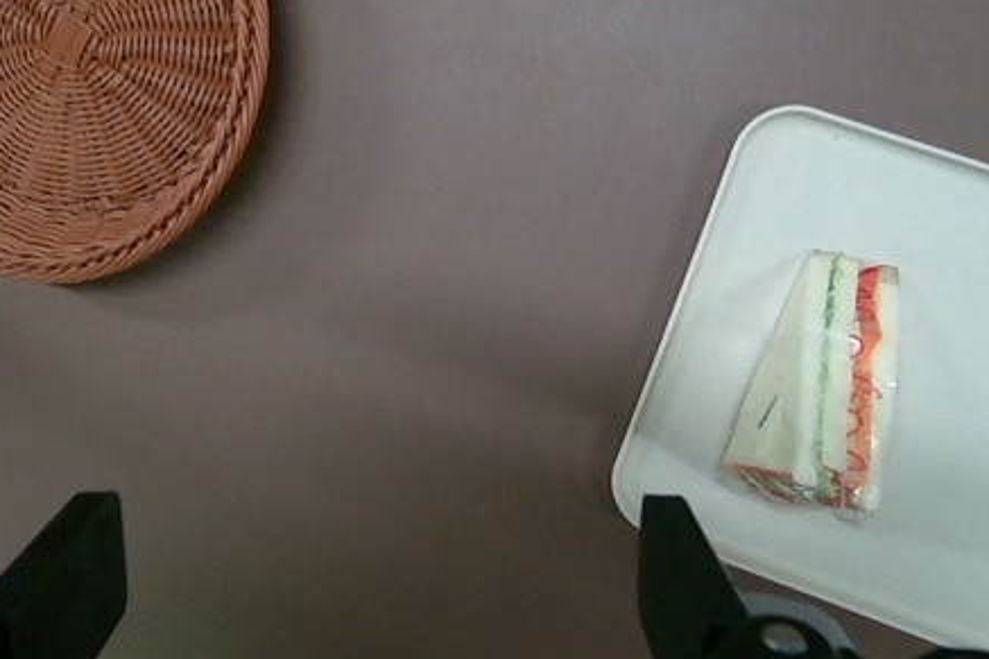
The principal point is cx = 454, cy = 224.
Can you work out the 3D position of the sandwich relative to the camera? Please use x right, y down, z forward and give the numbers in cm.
(18.3, 8.0, 43.7)
